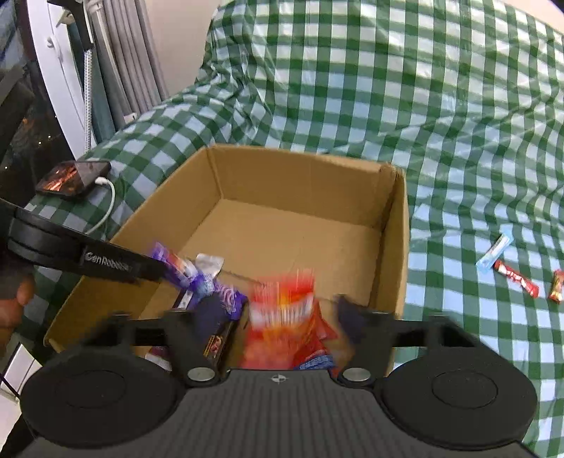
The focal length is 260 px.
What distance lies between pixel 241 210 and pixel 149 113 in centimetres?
28.7

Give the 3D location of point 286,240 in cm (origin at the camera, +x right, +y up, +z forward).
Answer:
(0.9, -0.7, 35.7)

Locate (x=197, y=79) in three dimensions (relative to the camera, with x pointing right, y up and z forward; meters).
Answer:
(-0.245, 0.469, 0.662)

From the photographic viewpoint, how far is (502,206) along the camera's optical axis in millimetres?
365

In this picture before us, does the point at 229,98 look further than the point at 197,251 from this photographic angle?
Yes

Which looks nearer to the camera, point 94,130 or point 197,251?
point 197,251

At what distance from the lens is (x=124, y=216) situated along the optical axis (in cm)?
31.6

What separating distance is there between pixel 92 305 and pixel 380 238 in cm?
36.1

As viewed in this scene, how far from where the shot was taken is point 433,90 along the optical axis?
399mm

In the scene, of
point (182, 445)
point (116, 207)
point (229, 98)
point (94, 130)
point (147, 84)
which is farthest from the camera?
point (147, 84)

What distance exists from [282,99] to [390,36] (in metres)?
0.279

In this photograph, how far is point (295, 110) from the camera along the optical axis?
1.756ft

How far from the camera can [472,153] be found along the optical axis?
1.278 feet

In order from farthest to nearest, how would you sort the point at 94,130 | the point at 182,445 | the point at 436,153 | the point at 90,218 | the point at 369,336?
1. the point at 94,130
2. the point at 436,153
3. the point at 90,218
4. the point at 369,336
5. the point at 182,445

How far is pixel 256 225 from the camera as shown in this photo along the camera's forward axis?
0.381m

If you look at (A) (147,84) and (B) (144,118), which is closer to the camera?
(B) (144,118)

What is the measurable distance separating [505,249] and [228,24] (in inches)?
29.02

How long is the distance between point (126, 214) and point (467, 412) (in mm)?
383

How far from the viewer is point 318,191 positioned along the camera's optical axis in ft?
1.149

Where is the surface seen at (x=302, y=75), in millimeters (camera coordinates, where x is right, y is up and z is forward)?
(48, 344, 491)

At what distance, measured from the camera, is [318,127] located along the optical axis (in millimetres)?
531

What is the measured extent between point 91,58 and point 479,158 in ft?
3.144

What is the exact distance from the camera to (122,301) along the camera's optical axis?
0.853ft
